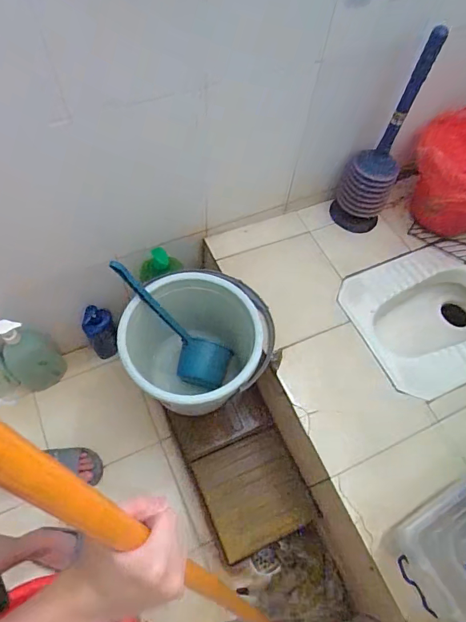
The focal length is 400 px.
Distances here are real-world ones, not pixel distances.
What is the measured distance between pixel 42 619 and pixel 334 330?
0.830 m

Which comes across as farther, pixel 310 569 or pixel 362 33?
pixel 310 569

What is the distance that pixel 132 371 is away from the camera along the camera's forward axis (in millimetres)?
860

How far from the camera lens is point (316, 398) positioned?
92.5cm

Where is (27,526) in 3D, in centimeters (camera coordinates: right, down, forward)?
(-53.1, 55.6, 103.7)

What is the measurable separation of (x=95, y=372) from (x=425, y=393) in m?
0.959

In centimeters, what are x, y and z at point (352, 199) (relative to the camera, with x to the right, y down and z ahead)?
(35.4, -33.0, 119.3)

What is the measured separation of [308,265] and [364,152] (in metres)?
0.324

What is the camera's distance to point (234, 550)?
974mm

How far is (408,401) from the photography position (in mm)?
935

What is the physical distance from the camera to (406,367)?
0.979 m

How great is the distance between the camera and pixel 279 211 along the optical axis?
1148mm

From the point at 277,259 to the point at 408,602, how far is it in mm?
791

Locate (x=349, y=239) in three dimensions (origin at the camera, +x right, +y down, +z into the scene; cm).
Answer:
(33.4, -20.4, 115.5)

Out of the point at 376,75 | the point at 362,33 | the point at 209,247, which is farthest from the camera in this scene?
the point at 209,247

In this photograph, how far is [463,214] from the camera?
1.005 meters

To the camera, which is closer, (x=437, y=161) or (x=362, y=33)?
(x=362, y=33)

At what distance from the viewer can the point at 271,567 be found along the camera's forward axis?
1050 mm

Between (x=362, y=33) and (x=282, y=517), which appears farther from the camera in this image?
(x=282, y=517)

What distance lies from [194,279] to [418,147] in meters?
0.679

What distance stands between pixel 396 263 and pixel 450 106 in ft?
1.363

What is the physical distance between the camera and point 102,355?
129.6 cm

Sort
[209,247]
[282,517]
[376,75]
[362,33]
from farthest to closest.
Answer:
[209,247], [282,517], [376,75], [362,33]
